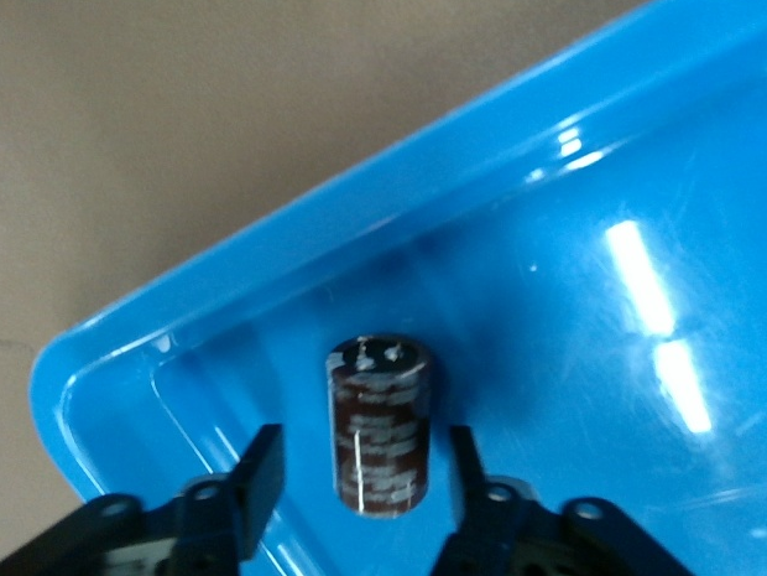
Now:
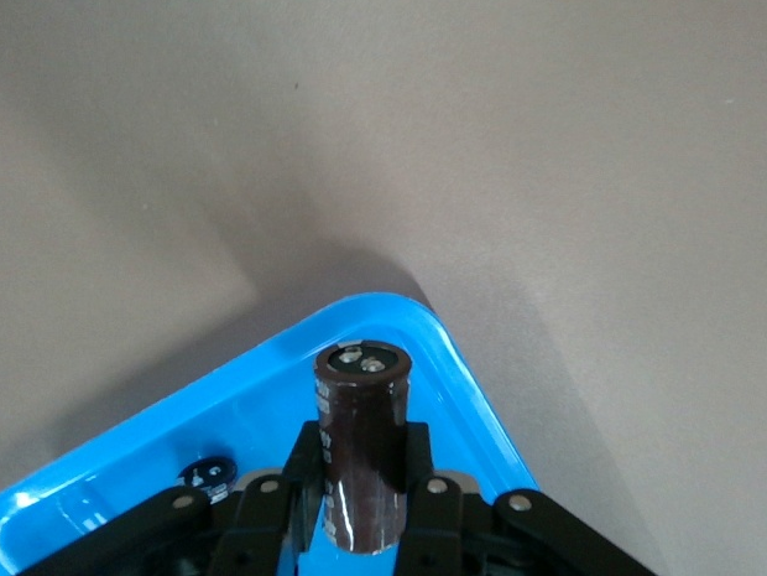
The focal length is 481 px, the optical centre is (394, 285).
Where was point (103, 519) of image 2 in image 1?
[208, 414]
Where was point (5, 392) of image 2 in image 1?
[84, 187]
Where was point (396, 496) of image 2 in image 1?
moved
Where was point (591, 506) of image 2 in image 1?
out of view
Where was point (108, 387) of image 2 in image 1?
[230, 189]
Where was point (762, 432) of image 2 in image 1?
out of view
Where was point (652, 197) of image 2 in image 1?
out of view
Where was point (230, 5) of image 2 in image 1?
out of view
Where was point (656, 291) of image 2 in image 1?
out of view
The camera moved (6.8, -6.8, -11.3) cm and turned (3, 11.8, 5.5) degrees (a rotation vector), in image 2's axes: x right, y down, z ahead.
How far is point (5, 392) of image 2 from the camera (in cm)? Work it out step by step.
Same point in image 1: (84, 187)
Lens distortion: small
With the camera's turn undone = (84, 187) rotated by (-3, -11.8, -5.5) degrees = (-85, 238)
Shift in y = 238 − 392 = -154 px
Pixels from centre = 238 − 285 = -47 px
Depth = (focal length × move down − pixels from centre × move ahead) / shift = (481 × (-6.8) − (-47) × (-11.3)) / (-154) = (-3270.8 − 531.1) / (-154) = -3801.9 / (-154) = 24.7 cm
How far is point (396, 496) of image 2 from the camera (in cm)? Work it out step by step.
Same point in image 1: it moved, so can't triangulate
Depth by eye ≈ 14.9 cm
